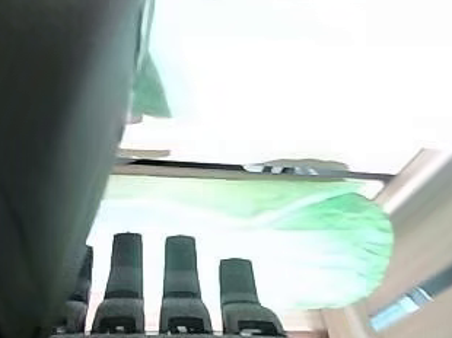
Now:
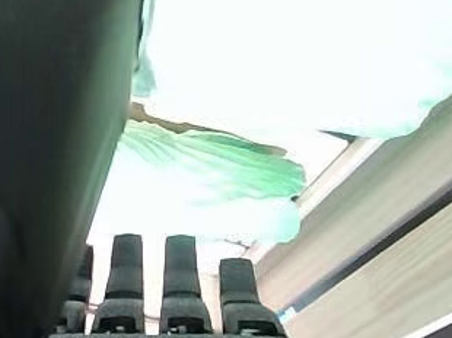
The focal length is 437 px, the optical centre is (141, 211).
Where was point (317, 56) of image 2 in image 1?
[443, 31]
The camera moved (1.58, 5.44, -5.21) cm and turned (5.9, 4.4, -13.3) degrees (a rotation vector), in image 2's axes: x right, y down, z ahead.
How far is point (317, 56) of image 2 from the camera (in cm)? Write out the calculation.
Match in image 1: (443, 31)
Lens distortion: small
With the camera's turn undone = (443, 31) rotated by (-5.9, -4.4, 13.3) degrees = (414, 153)
Disparity in x = 414 - 317 = 97 px
Pixels from centre = 414 - 141 = 273 px
Depth = (focal length * move right - pixels from centre * move ahead) / disparity = (437 * 1.58 - 273 * (-5.21)) / 97 = (690.46 - (-1422.33)) / 97 = 2112.79 / 97 = 21.8 cm
